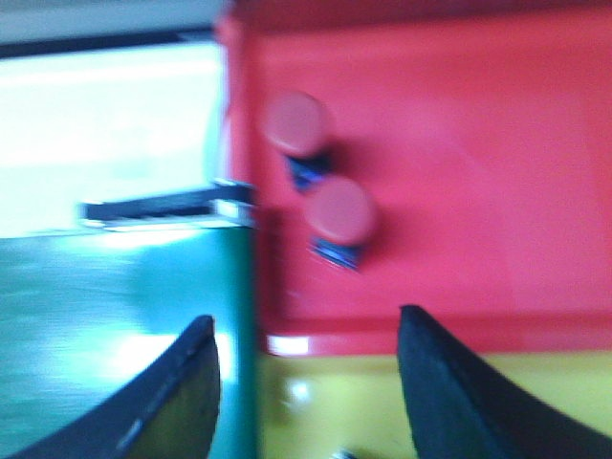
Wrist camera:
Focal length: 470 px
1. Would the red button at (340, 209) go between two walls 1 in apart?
No.
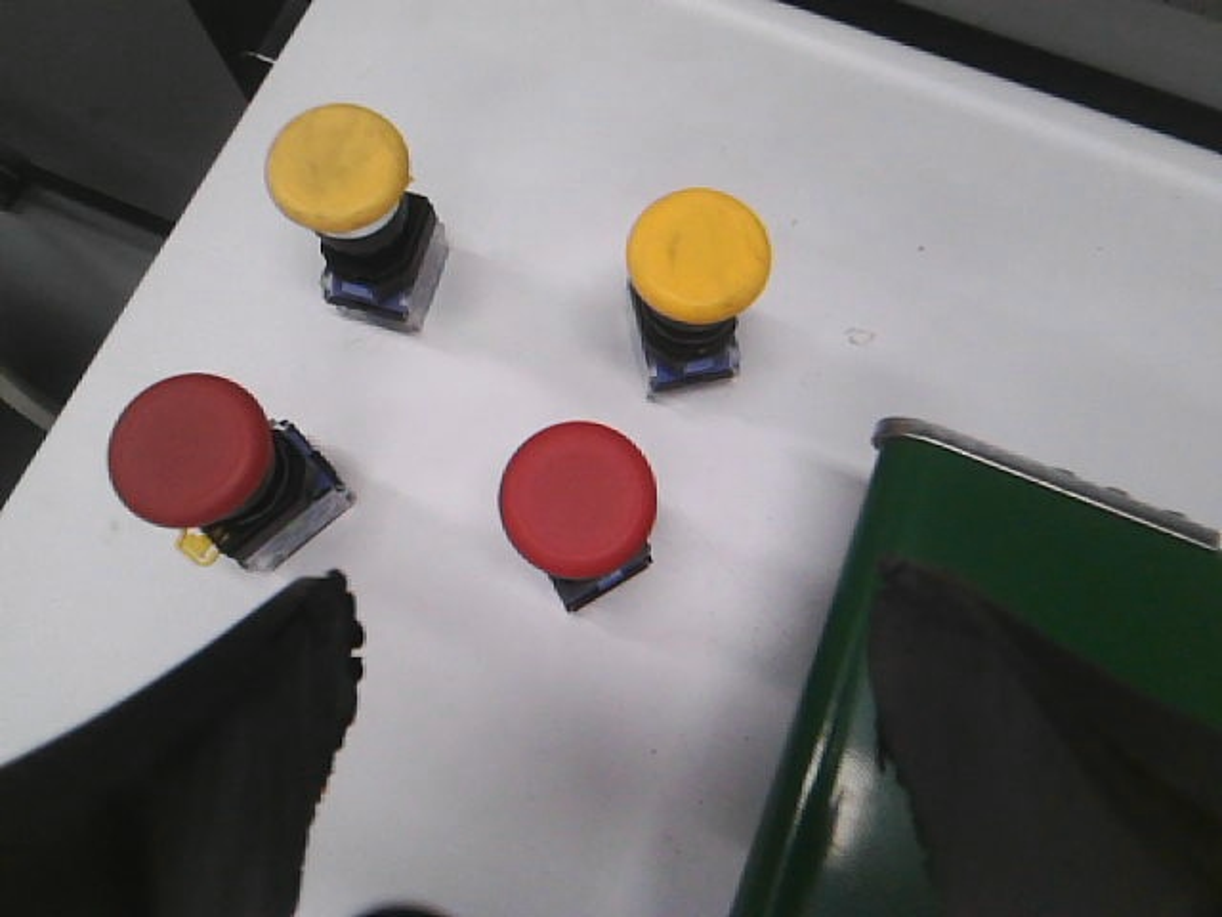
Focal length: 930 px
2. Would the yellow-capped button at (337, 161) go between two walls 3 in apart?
Yes.
